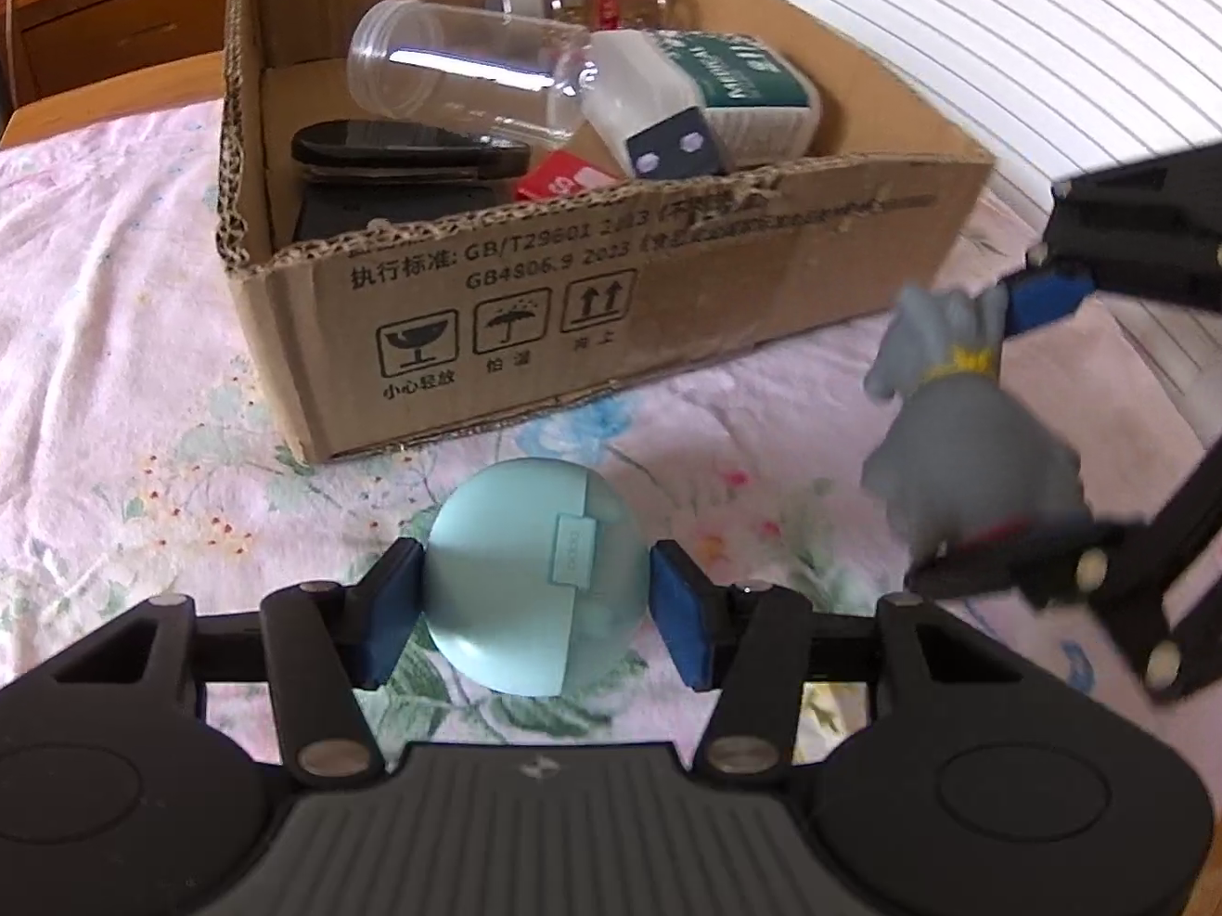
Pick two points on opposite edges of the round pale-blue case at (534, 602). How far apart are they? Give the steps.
True size ≈ 5.4 cm
Edge pixels: (531, 698), (541, 457)
Size in the image = √((541 − 531)² + (698 − 457)²) = 241 px
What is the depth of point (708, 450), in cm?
20.7
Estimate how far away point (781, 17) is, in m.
0.287
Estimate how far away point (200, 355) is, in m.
0.213
